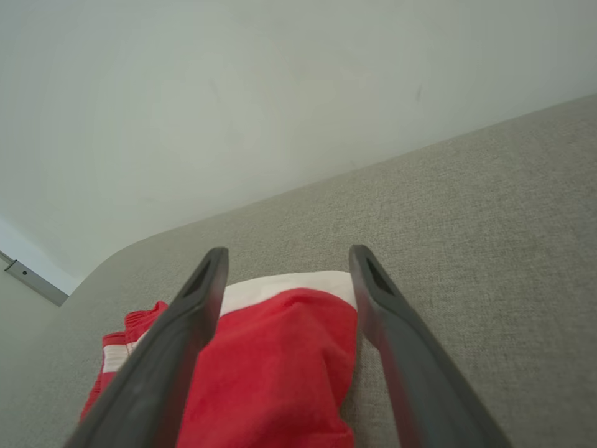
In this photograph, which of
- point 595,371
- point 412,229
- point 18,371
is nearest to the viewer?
point 595,371

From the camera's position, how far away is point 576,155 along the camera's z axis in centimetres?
22.1

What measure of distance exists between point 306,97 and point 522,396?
397 mm

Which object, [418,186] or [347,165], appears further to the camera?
[347,165]

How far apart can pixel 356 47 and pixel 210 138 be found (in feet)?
0.880

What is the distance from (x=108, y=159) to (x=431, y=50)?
1.943ft

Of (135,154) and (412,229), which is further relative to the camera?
(135,154)

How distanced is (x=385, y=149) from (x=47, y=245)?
995mm

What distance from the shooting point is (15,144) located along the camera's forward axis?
25.61 inches

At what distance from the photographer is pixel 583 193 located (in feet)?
0.625

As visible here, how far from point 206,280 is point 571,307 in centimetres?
16.7

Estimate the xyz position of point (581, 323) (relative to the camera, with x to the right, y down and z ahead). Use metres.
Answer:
(0.129, 0.046, 0.134)

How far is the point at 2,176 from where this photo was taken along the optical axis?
74.1cm

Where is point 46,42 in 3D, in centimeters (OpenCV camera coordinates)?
(-41.0, -29.6, 47.3)

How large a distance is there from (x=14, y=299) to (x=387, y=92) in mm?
1270

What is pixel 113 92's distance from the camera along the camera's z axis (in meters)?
0.501

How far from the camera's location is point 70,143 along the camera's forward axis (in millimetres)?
600

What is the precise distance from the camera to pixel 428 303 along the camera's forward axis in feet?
0.585

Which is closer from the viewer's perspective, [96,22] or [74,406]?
[74,406]

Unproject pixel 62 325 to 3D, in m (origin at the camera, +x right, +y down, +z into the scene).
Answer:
(-0.315, 0.135, 0.397)

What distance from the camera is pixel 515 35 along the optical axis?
0.320 metres

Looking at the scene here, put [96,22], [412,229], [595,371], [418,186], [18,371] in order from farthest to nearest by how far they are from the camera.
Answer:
[96,22], [18,371], [418,186], [412,229], [595,371]

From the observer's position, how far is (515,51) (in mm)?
328
